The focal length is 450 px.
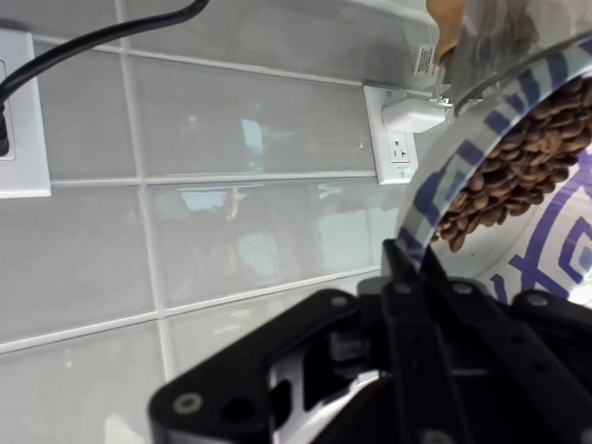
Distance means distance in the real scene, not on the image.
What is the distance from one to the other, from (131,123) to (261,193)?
0.122 meters

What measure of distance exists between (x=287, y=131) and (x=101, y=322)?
23.4 centimetres

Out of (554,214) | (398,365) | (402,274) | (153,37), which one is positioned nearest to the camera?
(398,365)

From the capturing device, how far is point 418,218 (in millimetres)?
140

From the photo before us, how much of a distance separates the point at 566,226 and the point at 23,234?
32.3 centimetres

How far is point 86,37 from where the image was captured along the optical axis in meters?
0.251

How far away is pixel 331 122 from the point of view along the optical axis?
473 mm

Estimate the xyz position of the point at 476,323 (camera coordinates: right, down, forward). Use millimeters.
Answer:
(41, 23, 102)

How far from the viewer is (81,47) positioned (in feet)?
0.822

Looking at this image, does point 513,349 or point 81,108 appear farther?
point 81,108

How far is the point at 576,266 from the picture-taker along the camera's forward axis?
212 mm

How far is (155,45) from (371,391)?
361mm

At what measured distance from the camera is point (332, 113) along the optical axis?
47.6cm

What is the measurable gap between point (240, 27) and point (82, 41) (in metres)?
0.203

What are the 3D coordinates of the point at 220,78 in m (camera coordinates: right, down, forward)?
(-0.066, -0.127, 0.407)

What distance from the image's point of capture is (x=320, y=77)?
1.554 ft

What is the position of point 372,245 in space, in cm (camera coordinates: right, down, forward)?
(8.2, 2.5, 48.0)

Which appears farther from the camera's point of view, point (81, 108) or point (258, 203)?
point (258, 203)

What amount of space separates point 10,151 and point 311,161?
24.9 cm

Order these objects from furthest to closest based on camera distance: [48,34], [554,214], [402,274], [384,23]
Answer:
[384,23] → [48,34] → [554,214] → [402,274]

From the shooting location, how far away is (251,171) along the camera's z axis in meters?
0.411

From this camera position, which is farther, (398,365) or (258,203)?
(258,203)

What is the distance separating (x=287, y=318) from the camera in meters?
0.113
